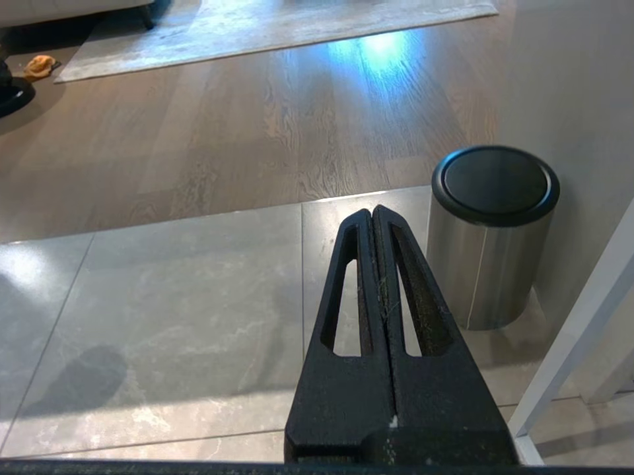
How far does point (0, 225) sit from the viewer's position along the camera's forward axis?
125.7 centimetres

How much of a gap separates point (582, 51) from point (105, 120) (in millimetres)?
1514

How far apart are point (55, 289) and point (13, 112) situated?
1040 millimetres

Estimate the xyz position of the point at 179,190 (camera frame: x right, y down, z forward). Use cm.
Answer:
(-39.3, -13.5, 123.7)

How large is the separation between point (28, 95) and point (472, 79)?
1.705 metres

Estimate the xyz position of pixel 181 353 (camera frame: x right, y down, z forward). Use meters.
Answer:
(-0.278, 0.242, 0.885)

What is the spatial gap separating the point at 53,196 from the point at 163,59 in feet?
2.648

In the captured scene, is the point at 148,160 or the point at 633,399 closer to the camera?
the point at 633,399

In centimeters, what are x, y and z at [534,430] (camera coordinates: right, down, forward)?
(37.1, 33.0, 69.0)

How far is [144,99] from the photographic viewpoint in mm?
1610

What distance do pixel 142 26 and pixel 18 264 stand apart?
4.662ft

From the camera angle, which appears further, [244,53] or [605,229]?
[244,53]

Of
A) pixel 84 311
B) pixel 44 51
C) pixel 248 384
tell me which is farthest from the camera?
pixel 44 51

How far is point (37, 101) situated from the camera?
1.725m

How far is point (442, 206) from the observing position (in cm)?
66.9

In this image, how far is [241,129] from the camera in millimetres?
1391

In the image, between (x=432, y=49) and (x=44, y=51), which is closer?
(x=432, y=49)

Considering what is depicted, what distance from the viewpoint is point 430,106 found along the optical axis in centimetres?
132.2

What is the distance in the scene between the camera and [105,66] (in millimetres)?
1821

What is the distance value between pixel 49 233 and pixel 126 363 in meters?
0.536

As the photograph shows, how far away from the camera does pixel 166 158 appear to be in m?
1.349

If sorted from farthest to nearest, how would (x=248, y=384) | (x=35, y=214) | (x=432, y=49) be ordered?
(x=432, y=49) → (x=35, y=214) → (x=248, y=384)

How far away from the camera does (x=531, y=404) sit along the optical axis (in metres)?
0.477
